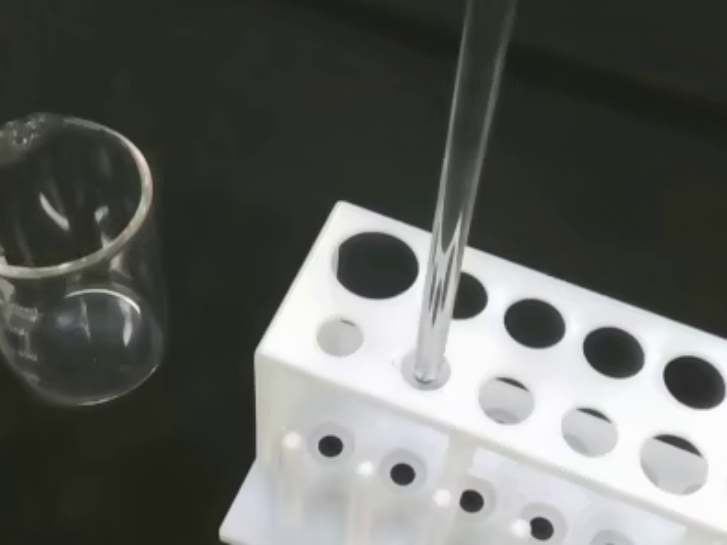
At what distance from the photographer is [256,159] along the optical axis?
0.537m

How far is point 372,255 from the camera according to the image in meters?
0.407

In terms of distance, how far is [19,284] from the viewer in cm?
38.0

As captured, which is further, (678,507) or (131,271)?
(131,271)

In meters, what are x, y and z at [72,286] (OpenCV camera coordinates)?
(-0.097, 0.005, 0.386)

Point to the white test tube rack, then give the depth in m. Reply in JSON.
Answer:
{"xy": [613, 450], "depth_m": 0.363}

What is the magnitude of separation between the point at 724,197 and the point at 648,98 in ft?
0.233

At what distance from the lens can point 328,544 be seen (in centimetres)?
42.6

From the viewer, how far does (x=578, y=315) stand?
1.286ft

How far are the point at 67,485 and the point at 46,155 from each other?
0.410 ft

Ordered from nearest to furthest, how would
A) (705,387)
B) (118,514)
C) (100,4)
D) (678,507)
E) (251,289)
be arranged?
1. (678,507)
2. (705,387)
3. (118,514)
4. (251,289)
5. (100,4)

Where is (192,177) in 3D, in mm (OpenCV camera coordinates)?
(-79, -44, 527)

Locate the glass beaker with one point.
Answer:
[52,266]

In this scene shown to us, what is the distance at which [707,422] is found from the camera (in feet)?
1.222

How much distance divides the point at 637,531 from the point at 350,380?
0.384ft

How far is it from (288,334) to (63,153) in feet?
0.379

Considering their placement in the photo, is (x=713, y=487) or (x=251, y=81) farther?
(x=251, y=81)

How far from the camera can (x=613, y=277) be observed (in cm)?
51.3

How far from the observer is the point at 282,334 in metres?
0.382
